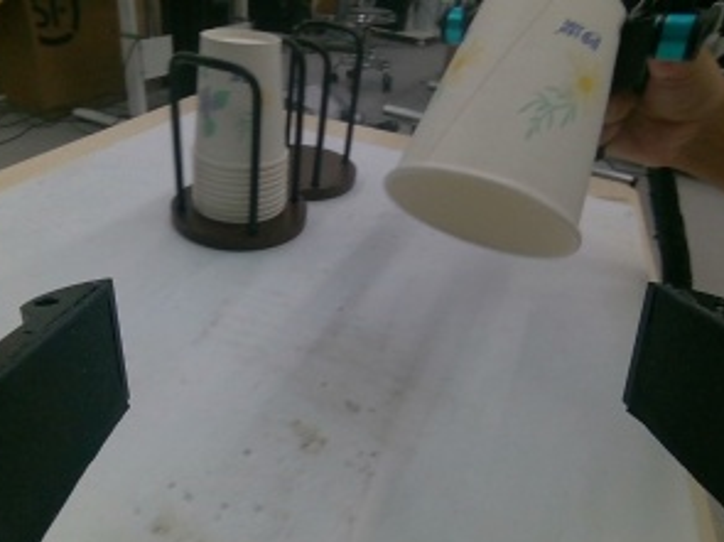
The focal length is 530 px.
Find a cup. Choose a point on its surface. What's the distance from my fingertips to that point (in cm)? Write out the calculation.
Where the fingertips would meet: pixel (372, 329), depth ≈ 11.4 cm
Cup: pixel (489, 177), depth ≈ 16.2 cm
Ahead = object depth - fingertip depth = 16.2 - 11.4 = 4.8 cm
Right of the fingertips ≈ 4.0 cm
Down from the fingertips ≈ -4.3 cm
Total distance = √(ahead² + right² + down²) = √(4.8² + 4.0² + (-4.3)²) = 7.6 cm
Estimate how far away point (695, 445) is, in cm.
7.6
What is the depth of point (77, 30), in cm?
219.8
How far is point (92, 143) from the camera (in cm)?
58.3
